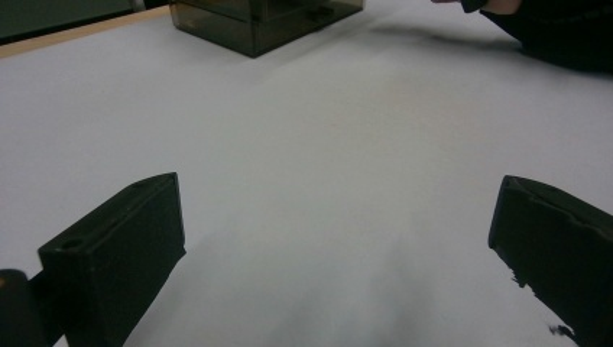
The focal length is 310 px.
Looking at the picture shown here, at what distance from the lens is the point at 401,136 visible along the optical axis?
0.771 feet

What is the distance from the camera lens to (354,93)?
0.281 metres

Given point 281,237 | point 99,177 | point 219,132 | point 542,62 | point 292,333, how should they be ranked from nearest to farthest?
1. point 292,333
2. point 281,237
3. point 99,177
4. point 219,132
5. point 542,62

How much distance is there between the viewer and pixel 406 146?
226 millimetres

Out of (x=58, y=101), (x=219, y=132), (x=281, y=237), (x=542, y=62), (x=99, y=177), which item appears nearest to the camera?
(x=281, y=237)

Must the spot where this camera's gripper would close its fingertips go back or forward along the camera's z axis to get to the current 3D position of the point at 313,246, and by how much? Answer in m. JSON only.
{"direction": "forward", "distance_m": 0.049}

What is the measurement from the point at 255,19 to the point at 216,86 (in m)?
0.080

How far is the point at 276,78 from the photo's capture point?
29.4 cm

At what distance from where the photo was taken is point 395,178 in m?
0.202

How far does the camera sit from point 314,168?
0.206 m

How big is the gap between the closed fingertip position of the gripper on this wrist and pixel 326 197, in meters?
0.074

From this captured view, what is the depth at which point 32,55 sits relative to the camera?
1.010 ft

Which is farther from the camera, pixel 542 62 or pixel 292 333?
pixel 542 62

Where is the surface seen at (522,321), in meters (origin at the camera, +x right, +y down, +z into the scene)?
(0.095, 0.065, 0.137)

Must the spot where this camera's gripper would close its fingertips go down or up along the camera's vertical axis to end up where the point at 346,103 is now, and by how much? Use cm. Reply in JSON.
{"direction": "up", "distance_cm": 6.7}

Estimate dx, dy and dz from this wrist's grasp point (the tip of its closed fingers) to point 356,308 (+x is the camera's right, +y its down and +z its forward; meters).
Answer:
(0.012, 0.052, 0.025)

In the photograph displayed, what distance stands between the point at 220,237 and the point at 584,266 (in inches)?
5.65

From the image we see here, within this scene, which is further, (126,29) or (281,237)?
(126,29)

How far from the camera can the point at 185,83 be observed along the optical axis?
281 millimetres

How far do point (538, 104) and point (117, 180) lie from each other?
34.1cm

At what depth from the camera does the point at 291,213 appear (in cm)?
17.8

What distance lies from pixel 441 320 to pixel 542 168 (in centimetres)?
14.6

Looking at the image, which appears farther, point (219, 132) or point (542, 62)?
point (542, 62)

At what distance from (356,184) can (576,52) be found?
31.8cm

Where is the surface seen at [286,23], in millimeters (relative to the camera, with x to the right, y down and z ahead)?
(-21, -163, 340)

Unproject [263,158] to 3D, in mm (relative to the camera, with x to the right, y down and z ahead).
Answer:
(-29, -10, 212)

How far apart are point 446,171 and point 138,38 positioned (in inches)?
13.82
